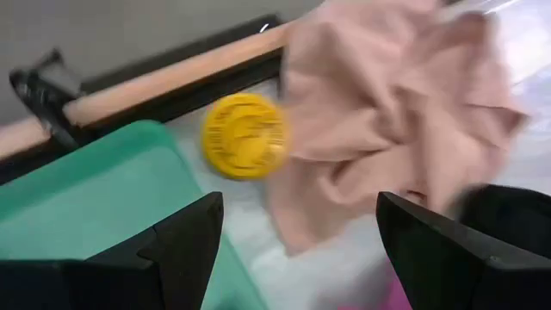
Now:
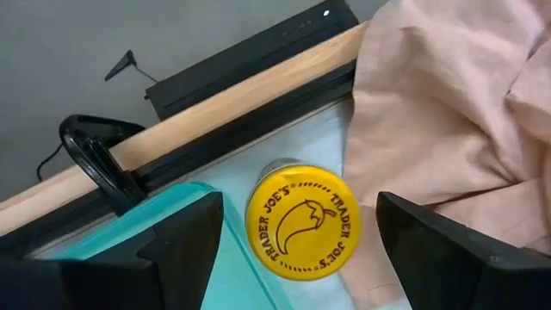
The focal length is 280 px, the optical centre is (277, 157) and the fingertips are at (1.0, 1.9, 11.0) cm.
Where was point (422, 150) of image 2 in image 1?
[336, 120]
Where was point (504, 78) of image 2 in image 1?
[391, 69]
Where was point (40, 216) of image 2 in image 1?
out of view
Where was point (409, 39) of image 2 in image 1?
[326, 34]
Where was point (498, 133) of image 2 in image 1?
[388, 108]
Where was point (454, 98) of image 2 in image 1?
[358, 81]
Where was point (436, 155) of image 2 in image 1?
[345, 123]
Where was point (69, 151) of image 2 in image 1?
[24, 102]
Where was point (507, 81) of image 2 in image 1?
[394, 71]
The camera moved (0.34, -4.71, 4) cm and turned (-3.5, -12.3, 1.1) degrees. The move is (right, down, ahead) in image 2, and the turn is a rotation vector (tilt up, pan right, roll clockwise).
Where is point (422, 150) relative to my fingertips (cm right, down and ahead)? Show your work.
Same point in image 1: (336, 120)
Lens distortion: small
With the camera's turn undone = (336, 120) rotated by (3.5, 12.3, -1.1) degrees = (403, 97)
Disparity in y = 97 - 150 = -53 px
Pixels from centre = 97 - 157 = -60 px
Depth = (focal length * move down - pixels from centre * move ahead) / disparity = (280 * (-4.71) - (-60) * 4) / (-53) = (-1318.8 - (-240)) / (-53) = -1078.8 / (-53) = 20.4 cm
Right of the camera = (x - centre x) * depth / focal length = (422 - 277) * 20.4 / 280 = 10.6 cm
Down from the camera = (y - centre y) * depth / focal length = (150 - 157) * 20.4 / 280 = -0.5 cm
From the fingertips = (right, down, depth) - fingertips = (10.6, -0.5, 20.4) - (1.0, 1.9, 11.0) = (9.6, -2.4, 9.4) cm
Between the fingers? no
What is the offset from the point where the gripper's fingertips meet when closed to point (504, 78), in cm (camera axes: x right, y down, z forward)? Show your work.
Same point in image 1: (391, 69)
Lens distortion: small
With the camera's turn undone = (391, 69) rotated by (3.5, 12.3, -1.1) degrees = (471, 34)
Disparity in y = 34 - 78 = -44 px
Pixels from centre = 34 - 157 = -123 px
Depth = (focal length * move down - pixels from centre * move ahead) / disparity = (280 * (-4.71) - (-123) * 4) / (-44) = (-1318.8 - (-492)) / (-44) = -826.8 / (-44) = 18.8 cm
Right of the camera: about 15.4 cm
Down from the camera: about -5.4 cm
From the fingertips = (right, down, depth) - fingertips = (15.4, -5.4, 18.8) - (1.0, 1.9, 11.0) = (14.4, -7.3, 7.8) cm
Between the fingers? no
